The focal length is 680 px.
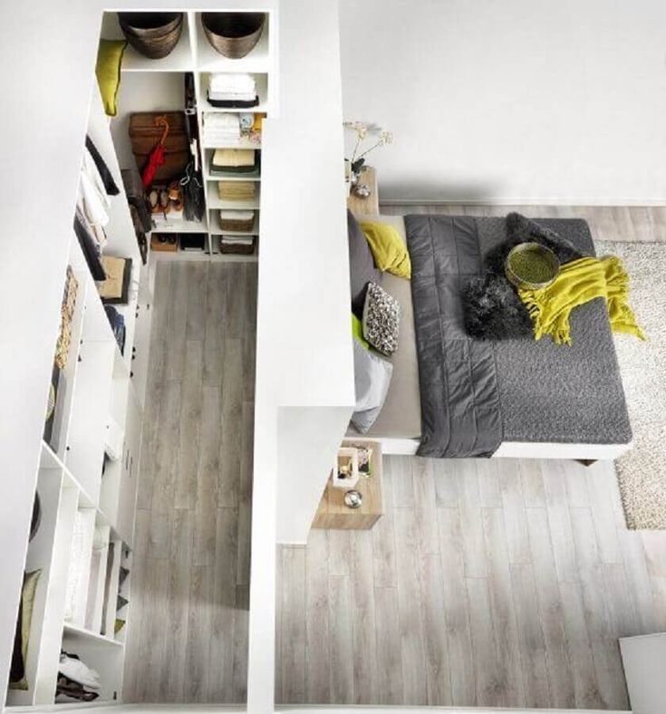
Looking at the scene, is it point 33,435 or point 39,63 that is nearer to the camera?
point 33,435

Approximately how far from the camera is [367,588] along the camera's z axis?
323 cm

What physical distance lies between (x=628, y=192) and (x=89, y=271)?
3.36m

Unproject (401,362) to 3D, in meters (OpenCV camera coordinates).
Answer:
(0.33, 0.03, 3.26)

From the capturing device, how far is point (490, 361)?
10.7ft

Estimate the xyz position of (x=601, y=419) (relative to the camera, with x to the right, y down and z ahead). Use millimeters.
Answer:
(1271, 294, 3201)

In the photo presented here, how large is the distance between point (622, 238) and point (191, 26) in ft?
9.61

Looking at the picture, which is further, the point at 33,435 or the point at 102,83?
the point at 102,83

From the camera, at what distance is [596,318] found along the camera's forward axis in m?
3.42

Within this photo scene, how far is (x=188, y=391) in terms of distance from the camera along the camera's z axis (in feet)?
11.8

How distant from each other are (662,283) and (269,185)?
2852mm

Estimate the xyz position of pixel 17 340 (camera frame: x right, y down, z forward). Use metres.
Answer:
(-0.85, -0.05, 1.82)

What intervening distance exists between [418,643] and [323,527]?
0.69m

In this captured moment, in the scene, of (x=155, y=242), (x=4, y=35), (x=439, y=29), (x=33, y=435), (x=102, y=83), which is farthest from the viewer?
(x=155, y=242)

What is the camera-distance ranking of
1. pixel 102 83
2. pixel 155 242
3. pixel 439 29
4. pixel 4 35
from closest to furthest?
pixel 4 35, pixel 102 83, pixel 439 29, pixel 155 242

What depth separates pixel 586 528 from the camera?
343cm

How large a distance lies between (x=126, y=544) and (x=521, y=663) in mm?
1900

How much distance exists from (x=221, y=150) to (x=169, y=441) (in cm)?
147

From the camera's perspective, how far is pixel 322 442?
2176 mm

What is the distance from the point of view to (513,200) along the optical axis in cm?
425

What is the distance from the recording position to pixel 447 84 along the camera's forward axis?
3459 millimetres

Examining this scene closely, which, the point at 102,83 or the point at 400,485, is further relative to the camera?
the point at 400,485

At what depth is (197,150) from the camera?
3.06 m
